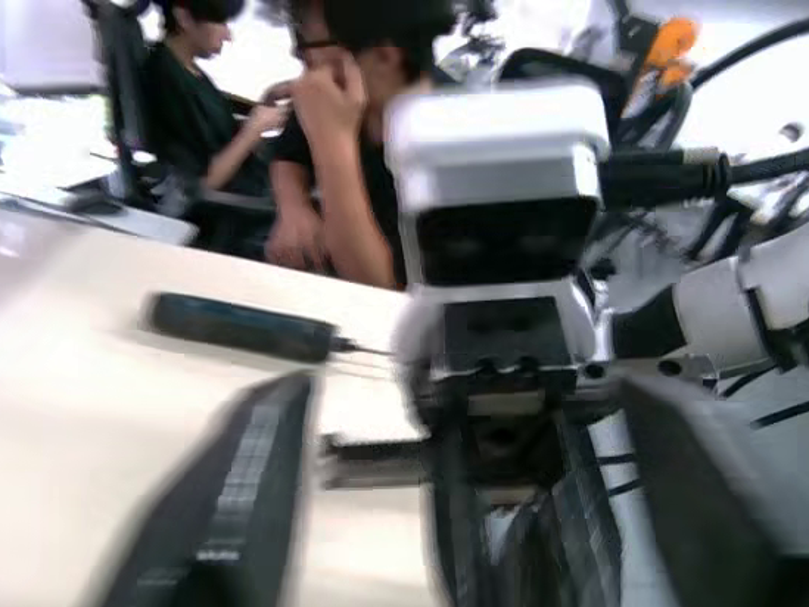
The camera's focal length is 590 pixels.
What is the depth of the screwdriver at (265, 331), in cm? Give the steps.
Real size ~ 3.8 cm
Edge pixels: (261, 353), (269, 311)
Size in the image = sqrt((269 - 261)**2 + (353 - 311)**2) = 43 px
Distance = focal length * real size / size in the image = 590 * 3.8 / 43 = 52.1 cm
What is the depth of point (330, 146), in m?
0.876
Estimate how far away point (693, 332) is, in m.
0.314
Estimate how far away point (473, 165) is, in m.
0.121
